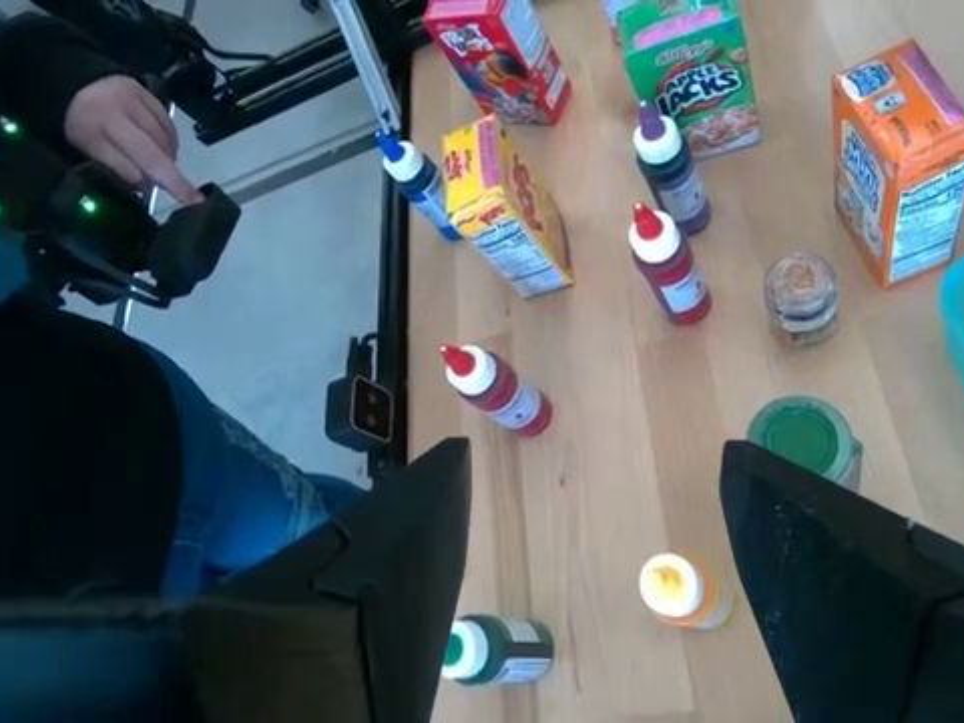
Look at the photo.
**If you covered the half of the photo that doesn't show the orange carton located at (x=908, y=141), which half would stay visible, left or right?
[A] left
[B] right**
B

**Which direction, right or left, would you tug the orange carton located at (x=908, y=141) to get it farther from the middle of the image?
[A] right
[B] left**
A

